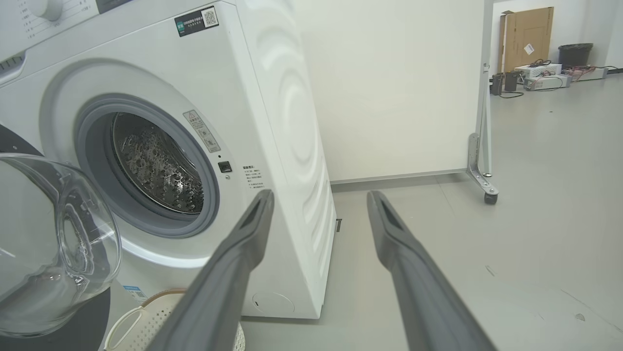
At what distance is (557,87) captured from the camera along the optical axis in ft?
6.30

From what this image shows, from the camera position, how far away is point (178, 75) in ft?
1.13

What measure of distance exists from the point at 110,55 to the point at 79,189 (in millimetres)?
222

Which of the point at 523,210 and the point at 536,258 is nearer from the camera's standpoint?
the point at 536,258

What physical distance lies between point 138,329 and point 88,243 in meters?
0.34

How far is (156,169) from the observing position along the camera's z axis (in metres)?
0.58

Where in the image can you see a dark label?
[197, 20]

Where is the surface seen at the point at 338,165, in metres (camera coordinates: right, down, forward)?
(0.124, -0.033, 1.043)

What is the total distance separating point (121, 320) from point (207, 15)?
659 mm

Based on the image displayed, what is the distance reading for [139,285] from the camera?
2.111 ft

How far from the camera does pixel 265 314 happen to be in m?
0.60

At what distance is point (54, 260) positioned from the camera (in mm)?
304

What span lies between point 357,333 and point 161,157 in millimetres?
633

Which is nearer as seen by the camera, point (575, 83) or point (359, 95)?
point (359, 95)

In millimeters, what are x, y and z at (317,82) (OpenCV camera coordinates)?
(27, -333, 889)

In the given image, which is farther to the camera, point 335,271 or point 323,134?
point 323,134

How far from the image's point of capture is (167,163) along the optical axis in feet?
1.95

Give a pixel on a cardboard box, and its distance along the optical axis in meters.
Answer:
[525,36], 2.191 meters

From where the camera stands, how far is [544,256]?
2.052ft
